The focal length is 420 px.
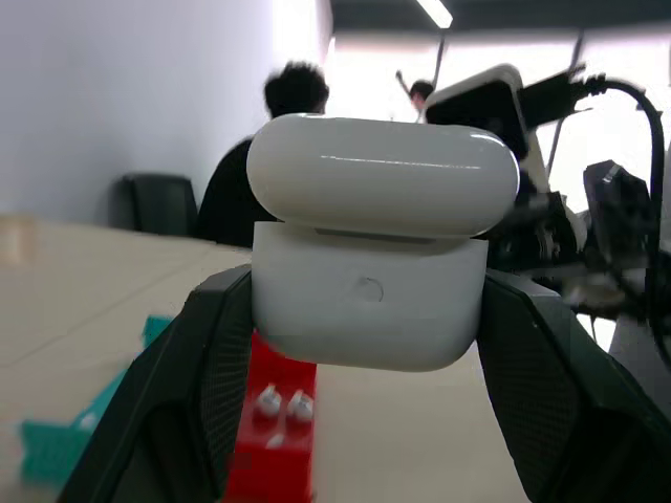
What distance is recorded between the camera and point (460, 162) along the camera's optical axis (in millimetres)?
76

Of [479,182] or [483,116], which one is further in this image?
[483,116]

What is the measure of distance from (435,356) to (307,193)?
43mm

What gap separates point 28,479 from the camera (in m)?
0.219

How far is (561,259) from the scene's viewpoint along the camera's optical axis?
0.196 meters

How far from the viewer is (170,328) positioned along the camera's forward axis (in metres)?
0.070

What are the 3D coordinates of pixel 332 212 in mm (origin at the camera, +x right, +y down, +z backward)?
(0, -8, -80)

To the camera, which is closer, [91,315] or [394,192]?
[394,192]

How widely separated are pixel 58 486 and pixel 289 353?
0.215 m

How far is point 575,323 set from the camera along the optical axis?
0.227 ft

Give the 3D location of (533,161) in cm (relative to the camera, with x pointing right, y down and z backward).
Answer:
(9.9, -4.6, -20.5)

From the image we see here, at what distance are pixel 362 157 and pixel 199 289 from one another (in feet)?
0.130

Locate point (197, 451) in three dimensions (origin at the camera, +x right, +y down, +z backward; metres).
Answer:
(-0.021, 0.030, -0.063)

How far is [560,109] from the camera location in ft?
0.631

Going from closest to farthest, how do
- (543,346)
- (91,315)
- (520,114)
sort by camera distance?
(543,346) < (520,114) < (91,315)

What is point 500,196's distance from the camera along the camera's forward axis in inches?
3.01

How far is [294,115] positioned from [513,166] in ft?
0.144

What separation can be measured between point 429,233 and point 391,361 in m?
0.029

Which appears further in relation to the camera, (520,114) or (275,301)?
(520,114)

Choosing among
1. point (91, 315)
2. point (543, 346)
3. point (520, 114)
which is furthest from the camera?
point (91, 315)

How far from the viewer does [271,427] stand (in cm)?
26.4

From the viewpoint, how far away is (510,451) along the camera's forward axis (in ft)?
0.250
